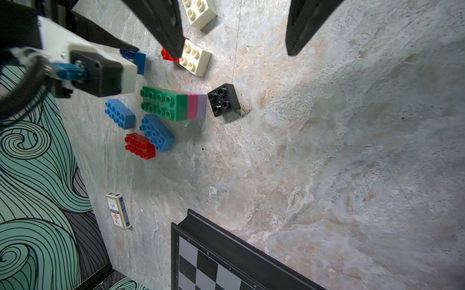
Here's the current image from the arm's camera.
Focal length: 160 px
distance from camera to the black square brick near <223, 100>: 207 millimetres
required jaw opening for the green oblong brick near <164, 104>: 32 millimetres
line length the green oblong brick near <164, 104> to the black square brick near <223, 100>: 75 millimetres
